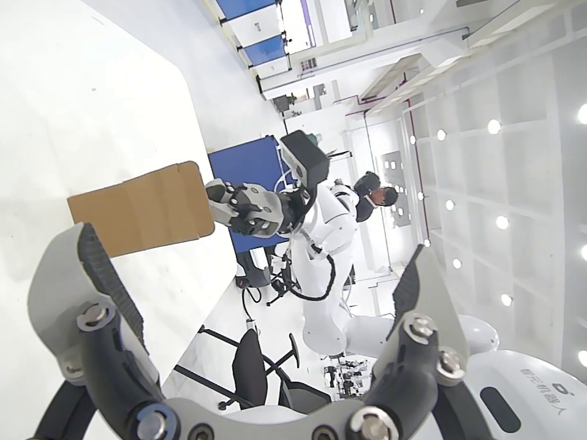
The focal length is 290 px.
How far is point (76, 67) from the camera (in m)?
0.40
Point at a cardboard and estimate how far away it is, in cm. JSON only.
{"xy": [158, 208], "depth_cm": 31.9}
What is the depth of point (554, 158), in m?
3.63
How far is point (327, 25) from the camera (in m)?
5.29
